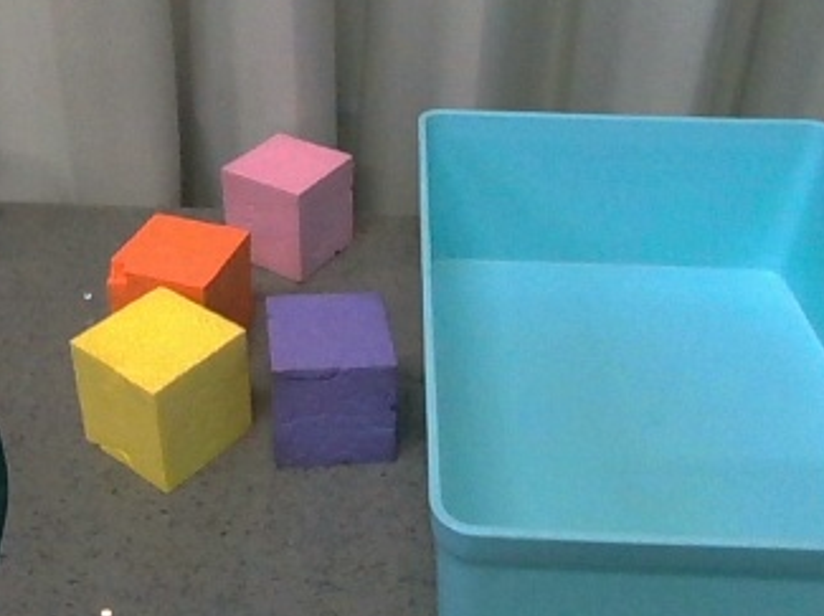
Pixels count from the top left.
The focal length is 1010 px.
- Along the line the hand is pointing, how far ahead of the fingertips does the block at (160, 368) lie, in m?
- Approximately 0.281 m.
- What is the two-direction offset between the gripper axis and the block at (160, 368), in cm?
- 7.9 cm to the left, 21.2 cm down.
